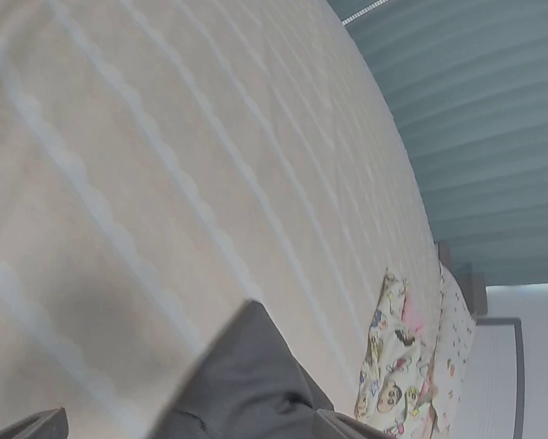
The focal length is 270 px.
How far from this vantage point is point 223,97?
0.922 ft

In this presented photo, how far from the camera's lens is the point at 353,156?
54.9 cm

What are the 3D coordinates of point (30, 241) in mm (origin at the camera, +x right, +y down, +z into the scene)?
(-134, 5, 111)

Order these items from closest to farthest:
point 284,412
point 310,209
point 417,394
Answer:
point 284,412
point 310,209
point 417,394

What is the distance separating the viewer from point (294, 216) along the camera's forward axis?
0.327 metres

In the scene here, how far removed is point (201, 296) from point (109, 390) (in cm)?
9.9

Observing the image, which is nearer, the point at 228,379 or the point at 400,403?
the point at 228,379

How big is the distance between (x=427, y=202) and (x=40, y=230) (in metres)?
1.828

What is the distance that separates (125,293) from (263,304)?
0.138 meters

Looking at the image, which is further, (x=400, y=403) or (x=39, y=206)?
(x=400, y=403)

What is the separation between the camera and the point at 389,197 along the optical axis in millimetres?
721

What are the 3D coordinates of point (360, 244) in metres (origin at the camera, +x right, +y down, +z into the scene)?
(0.151, 0.039, 0.480)

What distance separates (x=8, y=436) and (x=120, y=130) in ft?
0.648

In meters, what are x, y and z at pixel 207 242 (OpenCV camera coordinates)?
(-0.053, 0.018, 0.216)

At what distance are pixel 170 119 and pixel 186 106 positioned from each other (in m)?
0.028

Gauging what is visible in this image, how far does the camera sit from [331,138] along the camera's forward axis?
48.2 centimetres

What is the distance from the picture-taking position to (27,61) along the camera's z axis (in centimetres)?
13.0

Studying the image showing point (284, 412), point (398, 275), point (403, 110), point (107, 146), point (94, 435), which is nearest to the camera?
point (94, 435)

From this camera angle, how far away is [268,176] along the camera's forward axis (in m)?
0.306

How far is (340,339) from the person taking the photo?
0.367 meters

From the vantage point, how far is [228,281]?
22.4cm

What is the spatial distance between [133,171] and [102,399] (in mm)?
160

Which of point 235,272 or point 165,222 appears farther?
point 235,272
